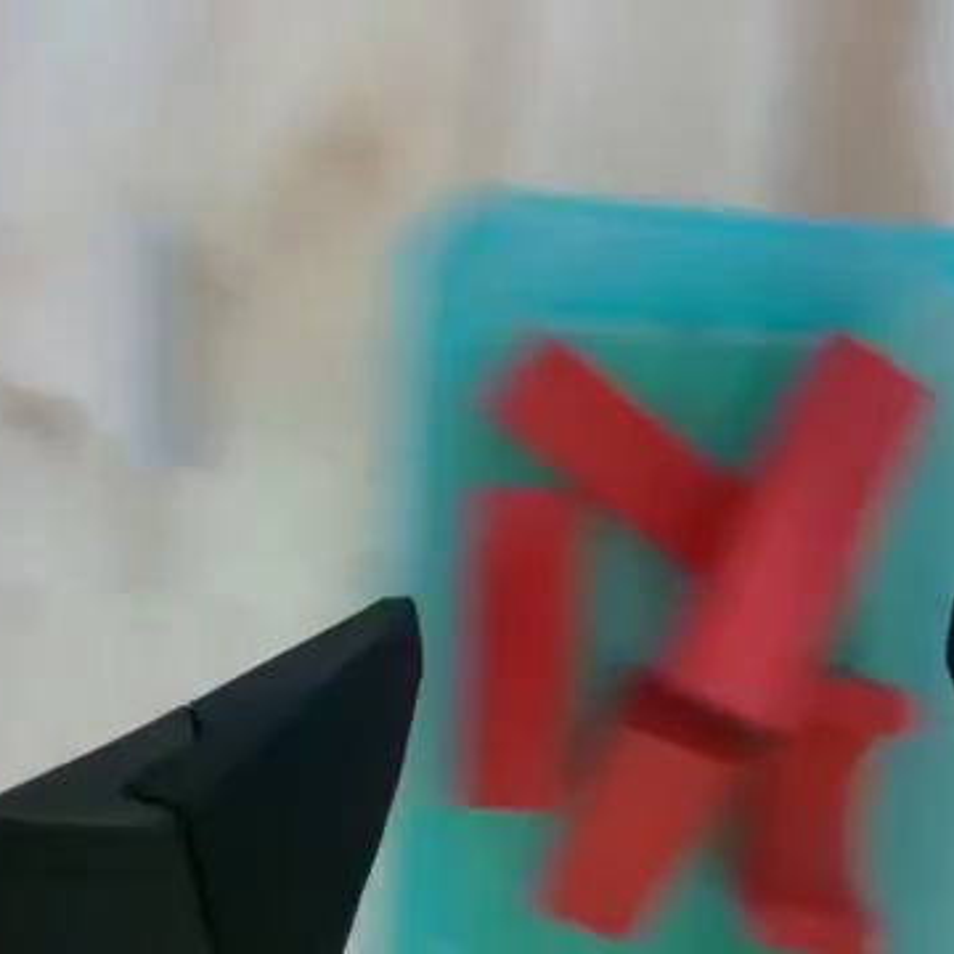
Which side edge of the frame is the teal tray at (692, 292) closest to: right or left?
right
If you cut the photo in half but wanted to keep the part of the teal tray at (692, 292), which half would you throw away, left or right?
left
